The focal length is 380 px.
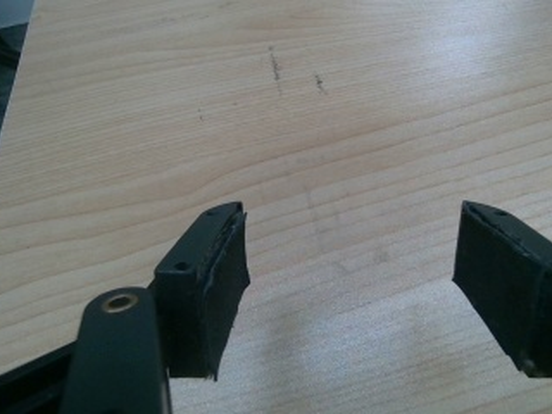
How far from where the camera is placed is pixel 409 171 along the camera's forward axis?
0.519 feet

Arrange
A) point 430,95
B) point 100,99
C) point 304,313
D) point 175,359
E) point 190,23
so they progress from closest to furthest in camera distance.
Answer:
point 175,359, point 304,313, point 430,95, point 100,99, point 190,23

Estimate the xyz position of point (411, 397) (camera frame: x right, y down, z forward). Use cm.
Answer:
(4.3, 6.0, 11.4)

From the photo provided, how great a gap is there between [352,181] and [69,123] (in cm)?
15.3

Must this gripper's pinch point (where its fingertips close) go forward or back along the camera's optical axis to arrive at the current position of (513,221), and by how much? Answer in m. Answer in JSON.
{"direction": "back", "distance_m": 0.030}

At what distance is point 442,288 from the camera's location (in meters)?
0.130

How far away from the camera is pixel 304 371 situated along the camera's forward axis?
0.408ft

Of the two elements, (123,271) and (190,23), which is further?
(190,23)

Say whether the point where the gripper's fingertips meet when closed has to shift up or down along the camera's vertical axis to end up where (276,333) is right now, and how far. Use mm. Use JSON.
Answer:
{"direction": "down", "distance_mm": 37}

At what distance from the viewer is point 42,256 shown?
167mm

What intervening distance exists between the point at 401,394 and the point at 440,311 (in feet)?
0.102

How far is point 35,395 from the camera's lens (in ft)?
0.209

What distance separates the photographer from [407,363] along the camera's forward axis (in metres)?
0.119

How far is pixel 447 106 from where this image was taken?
17.4 centimetres

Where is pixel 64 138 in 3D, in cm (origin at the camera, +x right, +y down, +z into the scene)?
(-10.8, -3.5, 20.3)

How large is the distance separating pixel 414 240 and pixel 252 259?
0.210 feet

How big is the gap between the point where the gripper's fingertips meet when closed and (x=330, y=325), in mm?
39

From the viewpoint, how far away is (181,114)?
198 millimetres

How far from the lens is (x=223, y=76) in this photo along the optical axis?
209 millimetres

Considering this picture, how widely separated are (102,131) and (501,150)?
0.193 metres

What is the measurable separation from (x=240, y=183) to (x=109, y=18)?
17.2cm

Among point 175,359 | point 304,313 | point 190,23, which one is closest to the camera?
point 175,359

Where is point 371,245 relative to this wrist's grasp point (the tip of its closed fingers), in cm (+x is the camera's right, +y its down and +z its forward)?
(1.7, 0.8, 3.1)

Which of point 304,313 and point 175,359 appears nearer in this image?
point 175,359

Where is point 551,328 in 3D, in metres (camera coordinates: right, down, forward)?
(0.052, 0.023, 0.066)

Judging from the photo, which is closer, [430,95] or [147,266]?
[147,266]

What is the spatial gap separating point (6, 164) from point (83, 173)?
44 millimetres
